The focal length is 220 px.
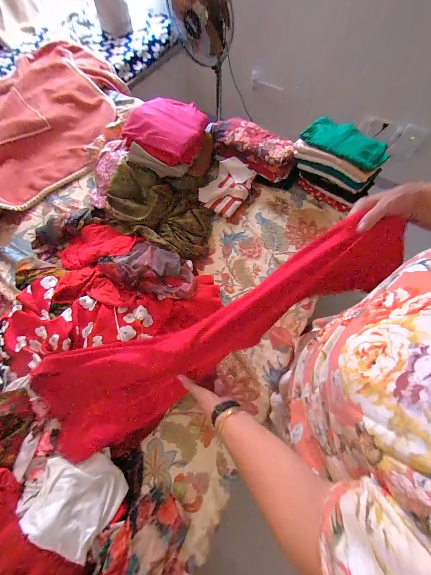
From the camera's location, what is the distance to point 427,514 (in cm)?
12.3

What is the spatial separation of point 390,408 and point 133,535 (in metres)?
0.587

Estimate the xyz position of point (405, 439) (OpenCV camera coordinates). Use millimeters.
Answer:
(129, 103, 146)

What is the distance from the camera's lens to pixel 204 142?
0.782 meters

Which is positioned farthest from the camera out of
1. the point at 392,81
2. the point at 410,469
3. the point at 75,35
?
the point at 75,35

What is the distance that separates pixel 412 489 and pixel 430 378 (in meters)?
0.071

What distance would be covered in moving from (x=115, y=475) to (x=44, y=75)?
153.5 cm

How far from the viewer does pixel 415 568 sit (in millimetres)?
120

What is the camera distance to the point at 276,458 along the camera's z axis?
33.9 cm

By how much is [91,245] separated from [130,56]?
1.164 metres

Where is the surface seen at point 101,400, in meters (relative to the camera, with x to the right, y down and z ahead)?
(-0.278, 0.275, 0.528)

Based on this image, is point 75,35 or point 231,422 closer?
point 231,422

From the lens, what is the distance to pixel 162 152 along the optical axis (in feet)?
2.306

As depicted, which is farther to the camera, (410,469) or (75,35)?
(75,35)

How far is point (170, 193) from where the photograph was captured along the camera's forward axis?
742 millimetres

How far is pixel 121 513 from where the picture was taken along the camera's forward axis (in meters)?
0.474

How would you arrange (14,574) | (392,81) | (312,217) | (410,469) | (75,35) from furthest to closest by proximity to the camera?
(75,35) → (392,81) → (312,217) → (14,574) → (410,469)

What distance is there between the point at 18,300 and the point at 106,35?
153.3 centimetres

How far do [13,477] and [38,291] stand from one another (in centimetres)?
43.1

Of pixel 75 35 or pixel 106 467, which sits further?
pixel 75 35

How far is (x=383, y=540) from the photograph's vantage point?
13.9 cm

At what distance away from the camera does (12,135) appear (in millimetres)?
829

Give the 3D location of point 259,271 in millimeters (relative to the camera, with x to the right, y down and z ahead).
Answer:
(148, -54, 724)
